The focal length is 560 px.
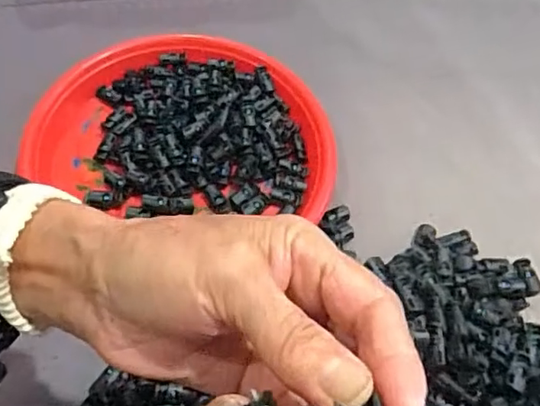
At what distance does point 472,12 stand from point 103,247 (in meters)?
0.545

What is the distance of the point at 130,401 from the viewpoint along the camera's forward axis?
1.236ft

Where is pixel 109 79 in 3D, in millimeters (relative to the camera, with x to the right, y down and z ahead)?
(-153, -118, 515)

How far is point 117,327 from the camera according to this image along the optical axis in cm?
20.3

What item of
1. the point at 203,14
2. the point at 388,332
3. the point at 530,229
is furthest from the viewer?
the point at 203,14

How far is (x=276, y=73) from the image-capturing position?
1.705ft

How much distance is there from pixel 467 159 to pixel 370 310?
1.220ft

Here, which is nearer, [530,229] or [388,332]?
[388,332]

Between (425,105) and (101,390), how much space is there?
1.229ft

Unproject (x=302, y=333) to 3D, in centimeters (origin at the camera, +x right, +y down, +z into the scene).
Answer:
(0.9, 3.9, 17.9)

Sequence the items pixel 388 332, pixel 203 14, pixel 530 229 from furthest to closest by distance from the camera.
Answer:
1. pixel 203 14
2. pixel 530 229
3. pixel 388 332

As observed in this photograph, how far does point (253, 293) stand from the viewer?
17.7 centimetres

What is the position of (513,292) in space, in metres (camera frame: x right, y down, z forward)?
(0.178, 0.063, 0.446)

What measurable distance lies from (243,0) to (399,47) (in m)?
0.182

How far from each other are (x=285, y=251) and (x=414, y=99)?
0.389 meters

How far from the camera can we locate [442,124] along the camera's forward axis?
537mm

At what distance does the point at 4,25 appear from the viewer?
569 millimetres

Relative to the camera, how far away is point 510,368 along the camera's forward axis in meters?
0.391

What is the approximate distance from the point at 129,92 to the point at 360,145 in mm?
221

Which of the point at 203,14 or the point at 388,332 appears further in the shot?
the point at 203,14

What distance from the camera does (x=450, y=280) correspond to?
43.0 centimetres

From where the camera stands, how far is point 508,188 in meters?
0.512
